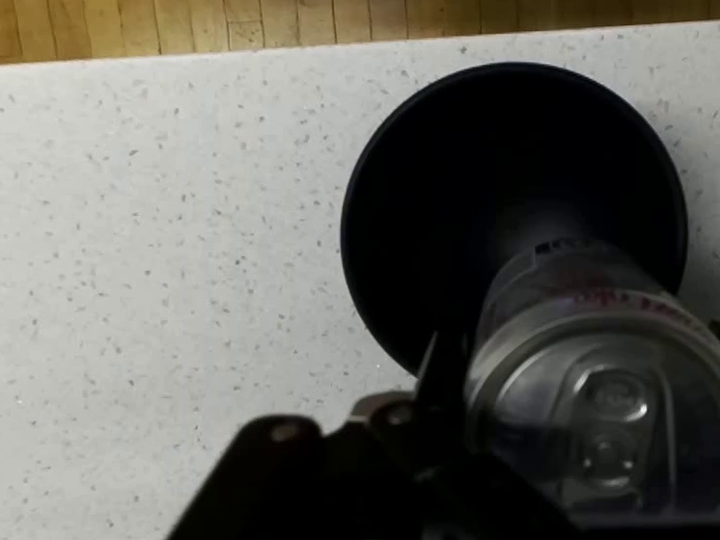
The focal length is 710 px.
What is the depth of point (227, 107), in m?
0.306
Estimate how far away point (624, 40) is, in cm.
29.3
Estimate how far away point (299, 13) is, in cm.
113.8
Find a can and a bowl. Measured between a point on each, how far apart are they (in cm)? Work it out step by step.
Can: pixel (615, 386), depth ≈ 14.0 cm
Bowl: pixel (458, 177), depth ≈ 28.1 cm
Difference across the image ≈ 7.1 cm
Depth difference = 28.1 − 14.0 = 14.1 cm
Distance = √(difference across the image² + depth difference²) = √(7.1² + 14.1²) = 15.8 cm
